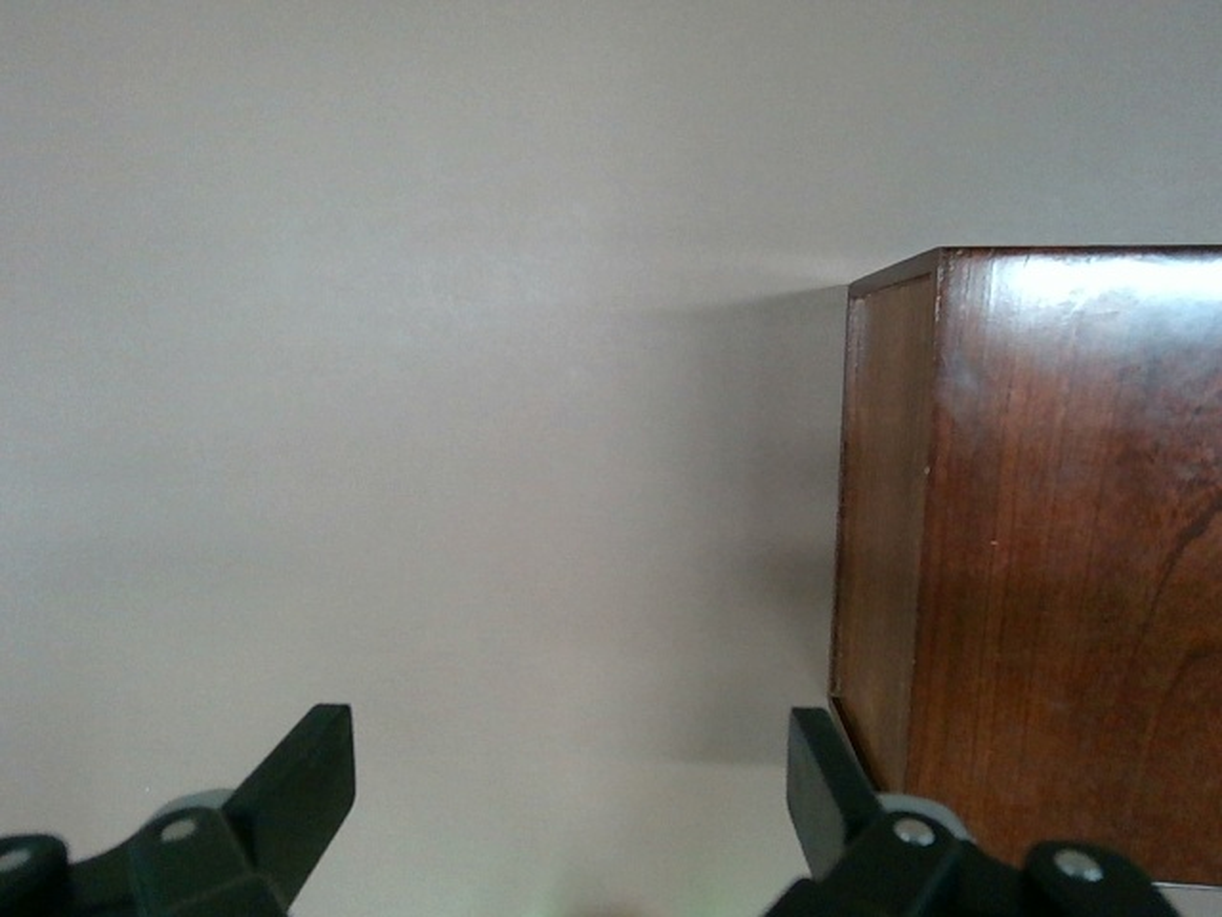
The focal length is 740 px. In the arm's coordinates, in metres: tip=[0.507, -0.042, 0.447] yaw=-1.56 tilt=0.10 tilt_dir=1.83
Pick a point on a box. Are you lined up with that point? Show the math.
Box: at (1041, 554)
Spot straight below the gripper: (657, 480)
Offset right in the picture ≈ 0.210 m
Offset up in the picture ≈ -0.013 m
Picture right, in the arm's axes = (cos(yaw), sin(yaw)) = (cos(-1.56), sin(-1.56)) = (0.011, -1.000)
Picture up, in the arm's axes = (-sin(yaw), cos(yaw)) = (1.000, 0.011)
Move = offset right · picture right + offset up · picture up = 0.210 · (0.011, -1.000) + (-0.013) · (1.000, 0.011) = (-0.011, -0.210) m
New position = tip + move = (0.507, -0.042) + (-0.011, -0.210) = (0.496, -0.252) m
Length of the move = √((-0.011)² + (-0.210)²) = 0.210 m
Lined up (within 0.02 m)? 0.210 ≥ 0.02, so no
